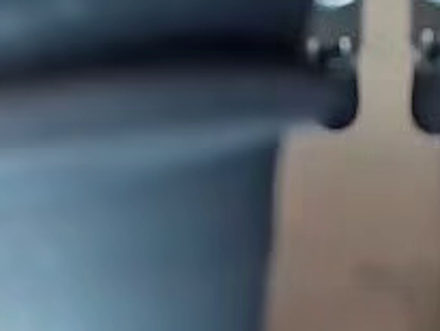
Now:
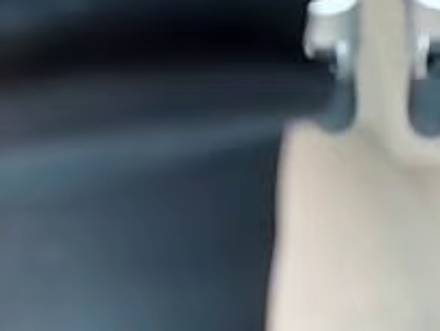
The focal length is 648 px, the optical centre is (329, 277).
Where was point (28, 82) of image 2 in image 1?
on the gripper
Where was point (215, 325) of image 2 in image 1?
on the gripper
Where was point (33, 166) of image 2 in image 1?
on the gripper
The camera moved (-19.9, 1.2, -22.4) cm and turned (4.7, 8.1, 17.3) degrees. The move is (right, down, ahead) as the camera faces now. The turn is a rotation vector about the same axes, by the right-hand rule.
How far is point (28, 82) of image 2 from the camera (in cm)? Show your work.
Match in image 1: it moves with the camera, so can't triangulate
Depth ≈ 4.7 cm
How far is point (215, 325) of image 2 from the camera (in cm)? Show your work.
Match in image 1: it moves with the camera, so can't triangulate
Depth ≈ 6.1 cm
